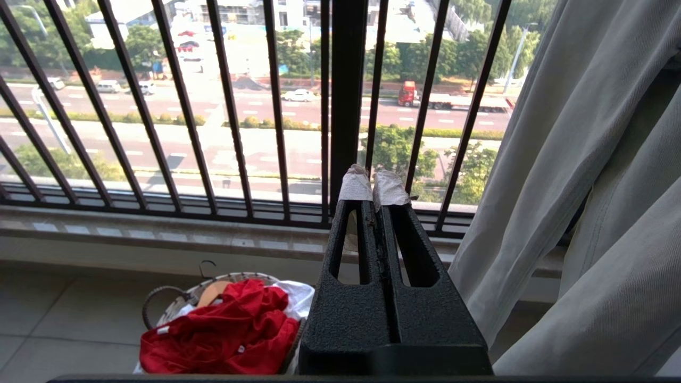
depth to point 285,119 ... 101.7 centimetres
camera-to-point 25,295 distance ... 135.1 centimetres
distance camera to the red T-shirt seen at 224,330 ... 71.5 centimetres
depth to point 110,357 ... 117.8 centimetres
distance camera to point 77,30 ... 89.1 centimetres
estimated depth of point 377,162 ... 104.8 centimetres
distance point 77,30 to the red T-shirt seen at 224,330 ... 84.7 centimetres
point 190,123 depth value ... 104.5 centimetres
